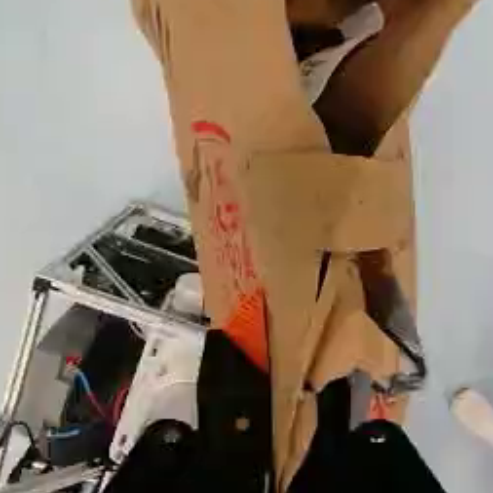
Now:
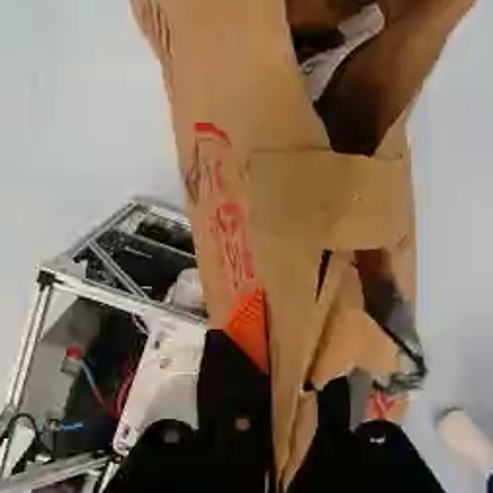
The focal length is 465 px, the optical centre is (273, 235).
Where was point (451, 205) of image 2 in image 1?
[469, 176]
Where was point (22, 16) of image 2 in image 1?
out of view
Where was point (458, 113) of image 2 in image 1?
[479, 80]
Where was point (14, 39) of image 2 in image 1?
out of view
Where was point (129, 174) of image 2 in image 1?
[139, 140]
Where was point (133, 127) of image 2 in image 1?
[143, 90]
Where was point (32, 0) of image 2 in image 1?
out of view
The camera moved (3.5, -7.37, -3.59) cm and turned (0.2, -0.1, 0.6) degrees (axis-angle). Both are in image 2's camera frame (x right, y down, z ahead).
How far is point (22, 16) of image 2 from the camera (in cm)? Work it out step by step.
In image 1: out of view, so can't triangulate
Estimated depth: about 108.5 cm
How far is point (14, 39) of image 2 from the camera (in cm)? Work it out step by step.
In image 1: out of view, so can't triangulate
Estimated depth: about 109.9 cm
